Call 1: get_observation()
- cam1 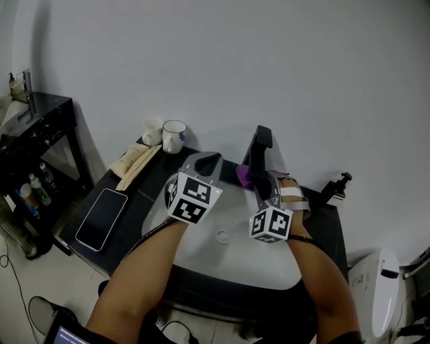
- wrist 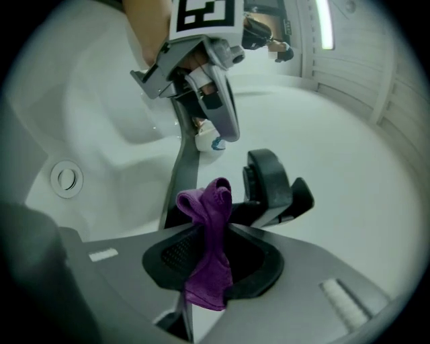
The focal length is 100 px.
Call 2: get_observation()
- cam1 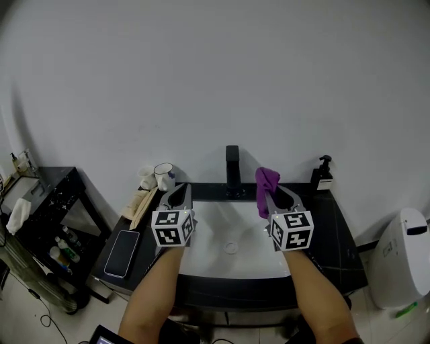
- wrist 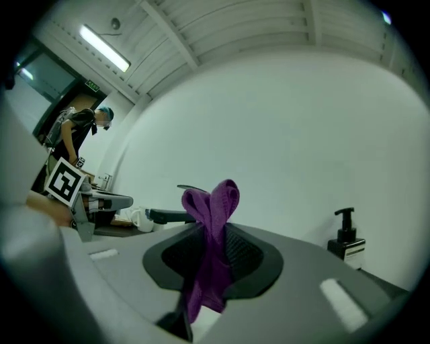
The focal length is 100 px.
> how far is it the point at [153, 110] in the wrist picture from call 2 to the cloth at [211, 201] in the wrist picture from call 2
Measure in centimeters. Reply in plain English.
Somewhere around 151.9 centimeters.
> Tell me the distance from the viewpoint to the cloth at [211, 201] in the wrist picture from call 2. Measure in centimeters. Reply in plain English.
Maybe 10.8 centimeters.
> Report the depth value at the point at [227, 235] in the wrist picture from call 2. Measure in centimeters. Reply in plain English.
It's about 9.0 centimeters away.
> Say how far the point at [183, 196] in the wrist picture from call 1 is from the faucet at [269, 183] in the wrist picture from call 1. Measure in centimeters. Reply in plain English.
The distance is about 8.7 centimeters.
